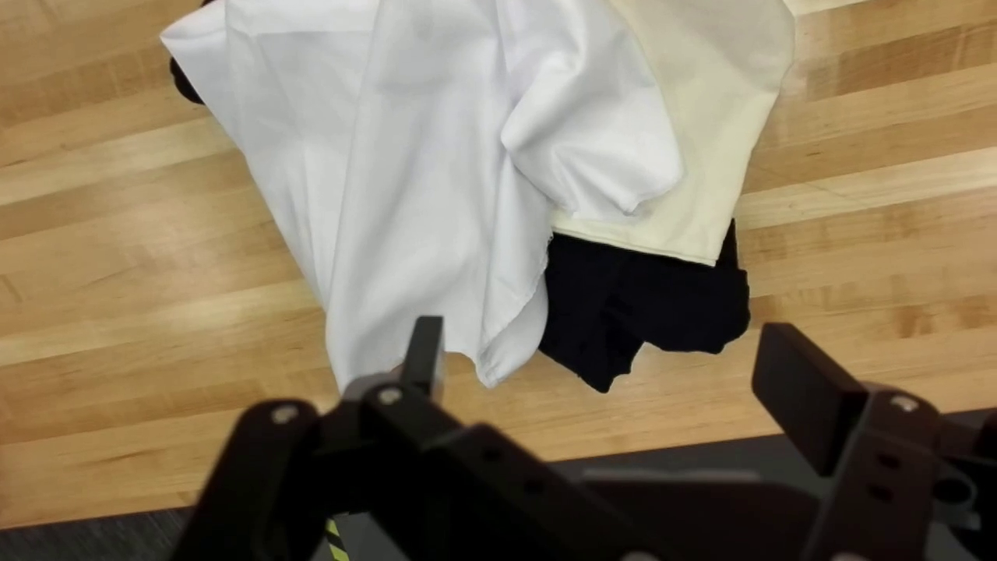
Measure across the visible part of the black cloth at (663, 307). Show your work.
Actual span ~ 13.3 cm
Edge pixels: (548, 315), (747, 302)
Span in pixels = sqrt((747 - 548)**2 + (315 - 302)**2) = 199 px
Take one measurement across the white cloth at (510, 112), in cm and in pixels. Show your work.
Actual span ~ 25.6 cm
Edge pixels: (280, 231), (639, 47)
Span in pixels = sqrt((639 - 280)**2 + (231 - 47)**2) = 403 px
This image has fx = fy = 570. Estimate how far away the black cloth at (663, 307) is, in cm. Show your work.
Distance from the camera = focal length * actual span / span in pixels = 570 * 13.3 / 199 = 38.1 cm
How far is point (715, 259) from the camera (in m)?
0.356
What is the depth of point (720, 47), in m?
0.327
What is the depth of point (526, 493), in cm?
8.2
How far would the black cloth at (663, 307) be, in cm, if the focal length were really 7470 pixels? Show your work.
Distance from the camera = focal length * actual span / span in pixels = 7470 * 13.3 / 199 = 499.3 cm
